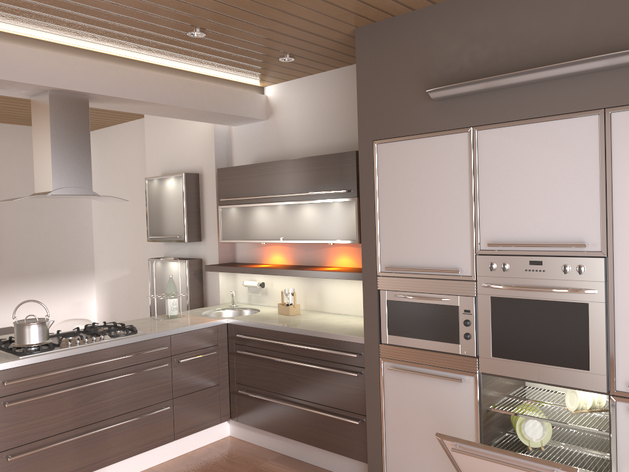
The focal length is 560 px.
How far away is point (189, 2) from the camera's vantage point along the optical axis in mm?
2772

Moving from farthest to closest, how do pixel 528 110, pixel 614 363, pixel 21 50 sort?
pixel 21 50
pixel 528 110
pixel 614 363

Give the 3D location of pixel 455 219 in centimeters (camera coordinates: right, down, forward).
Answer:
(72, -8, 288)

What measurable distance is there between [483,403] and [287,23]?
2269 mm

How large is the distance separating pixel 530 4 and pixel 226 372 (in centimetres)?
306

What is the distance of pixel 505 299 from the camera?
271 cm

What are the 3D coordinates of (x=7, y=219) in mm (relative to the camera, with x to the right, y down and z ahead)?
(-3178, -168, 5837)

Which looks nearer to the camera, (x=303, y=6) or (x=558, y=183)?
(x=558, y=183)

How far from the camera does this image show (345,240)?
3.72 metres

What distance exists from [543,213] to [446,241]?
510mm

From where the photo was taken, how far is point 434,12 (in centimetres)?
289

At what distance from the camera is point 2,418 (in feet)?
9.83

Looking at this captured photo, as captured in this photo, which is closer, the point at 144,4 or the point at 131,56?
the point at 144,4

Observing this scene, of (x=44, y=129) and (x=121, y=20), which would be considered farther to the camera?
(x=44, y=129)

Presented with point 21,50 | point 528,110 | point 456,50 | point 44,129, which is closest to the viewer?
point 528,110

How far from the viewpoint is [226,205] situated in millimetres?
4482

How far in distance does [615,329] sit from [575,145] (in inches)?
32.0

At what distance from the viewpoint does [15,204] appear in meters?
5.90

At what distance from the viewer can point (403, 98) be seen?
3.04 metres

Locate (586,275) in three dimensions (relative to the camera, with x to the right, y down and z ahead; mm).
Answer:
(1190, 174, 2466)

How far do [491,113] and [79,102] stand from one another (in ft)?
7.98

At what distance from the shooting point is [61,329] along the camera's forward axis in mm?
4667

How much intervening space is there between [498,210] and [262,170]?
1.97 m
